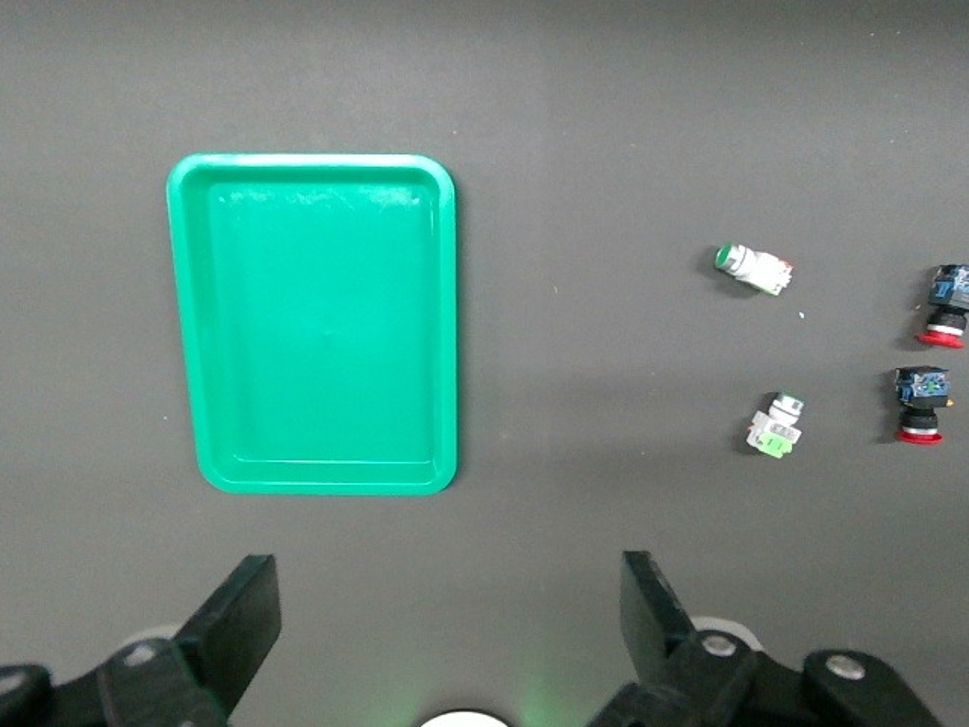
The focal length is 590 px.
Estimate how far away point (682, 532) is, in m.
0.643
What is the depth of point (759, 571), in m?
0.655
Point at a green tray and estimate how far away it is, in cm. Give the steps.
Position in the image: (318, 280)
Opposite edges: (312, 155), (312, 492)
Apparent span = 492 - 155 = 337 px
Actual span ≈ 33.1 cm
Depth = focal length · actual span / apparent span = 590 · 33.1 / 337 = 57.9 cm
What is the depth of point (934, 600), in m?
0.662
